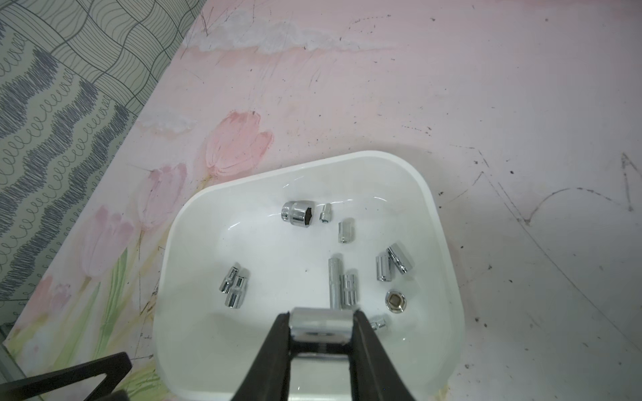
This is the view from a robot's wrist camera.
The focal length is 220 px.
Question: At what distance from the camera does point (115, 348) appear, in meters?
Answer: 0.274 meters.

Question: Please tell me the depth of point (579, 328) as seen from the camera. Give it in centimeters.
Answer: 16.9 centimeters.

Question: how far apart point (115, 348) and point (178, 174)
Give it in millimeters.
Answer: 218 millimeters.

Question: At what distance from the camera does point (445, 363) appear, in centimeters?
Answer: 13.3 centimeters.

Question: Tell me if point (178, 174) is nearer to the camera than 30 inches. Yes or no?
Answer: Yes.

